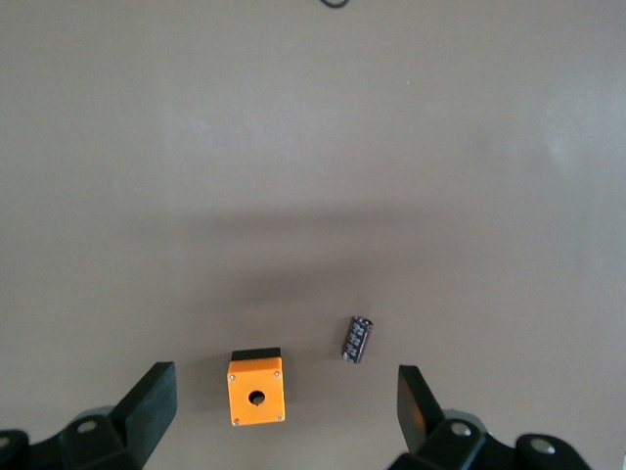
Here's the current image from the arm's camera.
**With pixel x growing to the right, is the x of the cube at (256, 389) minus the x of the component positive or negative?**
Negative

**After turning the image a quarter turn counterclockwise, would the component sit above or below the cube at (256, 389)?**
Above

